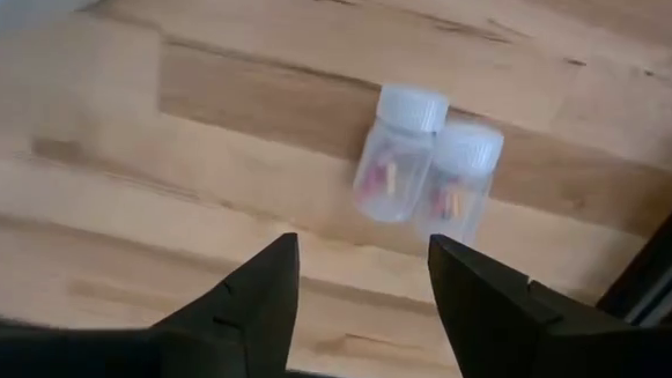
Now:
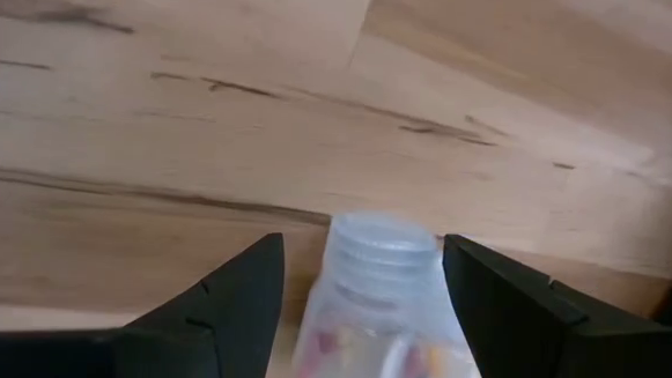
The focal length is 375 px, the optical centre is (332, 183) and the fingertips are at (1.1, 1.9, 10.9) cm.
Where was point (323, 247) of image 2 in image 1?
[377, 107]
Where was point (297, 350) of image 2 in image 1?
[358, 176]
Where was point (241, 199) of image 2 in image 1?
[327, 71]
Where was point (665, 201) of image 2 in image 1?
out of view
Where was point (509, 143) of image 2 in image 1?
[525, 42]
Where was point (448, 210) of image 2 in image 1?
[469, 90]
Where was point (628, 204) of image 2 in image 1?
[648, 102]
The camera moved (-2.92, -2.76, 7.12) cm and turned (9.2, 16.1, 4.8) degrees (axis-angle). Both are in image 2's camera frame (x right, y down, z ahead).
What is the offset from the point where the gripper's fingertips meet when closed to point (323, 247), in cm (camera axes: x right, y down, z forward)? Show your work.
Match in image 1: (377, 107)
Lens distortion: small
Corrected for the turn = (377, 107) rotated by (-9.2, -16.1, -4.8) degrees = (267, 169)
Parallax in y = 169 - 247 = -78 px
Pixels from centre = 169 - 183 = -14 px
Depth = (focal length × move down - pixels from centre × move ahead) / parallax = (375 × (-2.76) - (-14) × 7.12) / (-78) = (-1035 - (-99.68)) / (-78) = -935.32 / (-78) = 12.0 cm
Right of the camera = (x - centre x) × depth / focal length = (323 - 332) × 12.0 / 375 = -0.3 cm
Down from the camera = (y - centre y) × depth / focal length = (247 - 183) × 12.0 / 375 = 2.0 cm
From the fingertips = (right, down, depth) - fingertips = (-0.3, 2.0, 12.0) - (1.1, 1.9, 10.9) = (-1.4, 0.1, 1.1) cm
Between the fingers? maybe
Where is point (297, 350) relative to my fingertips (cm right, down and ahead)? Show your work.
Match in image 1: (358, 176)
Lens distortion: small
Corrected for the turn = (358, 176) rotated by (-9.2, -16.1, -4.8) degrees = (253, 240)
Parallax in y = 240 - 350 = -110 px
Pixels from centre = 240 - 183 = 57 px
Depth = (focal length × move down - pixels from centre × move ahead) / parallax = (375 × (-2.76) - 57 × 7.12) / (-110) = (-1035 - 405.84) / (-110) = -1440.84 / (-110) = 13.1 cm
Right of the camera = (x - centre x) × depth / focal length = (297 - 332) × 13.1 / 375 = -1.2 cm
Down from the camera = (y - centre y) × depth / focal length = (350 - 183) × 13.1 / 375 = 5.8 cm
From the fingertips = (right, down, depth) - fingertips = (-1.2, 5.8, 13.1) - (1.1, 1.9, 10.9) = (-2.3, 3.9, 2.2) cm
Between the fingers? no
